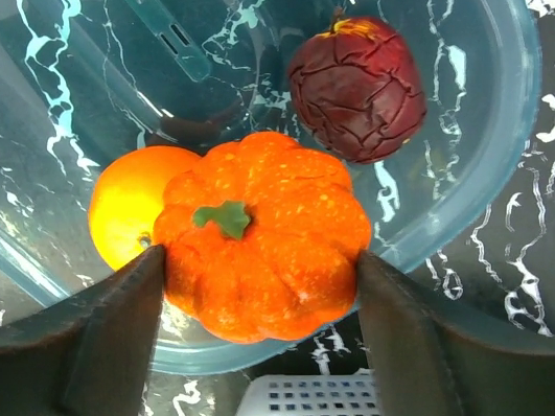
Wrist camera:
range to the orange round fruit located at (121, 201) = 19.5 centimeters
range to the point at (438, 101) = 25.1 centimeters
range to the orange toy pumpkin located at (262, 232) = 13.4 centimeters
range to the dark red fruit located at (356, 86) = 17.2 centimeters
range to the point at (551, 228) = 28.6 centimeters
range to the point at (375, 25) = 17.5 centimeters
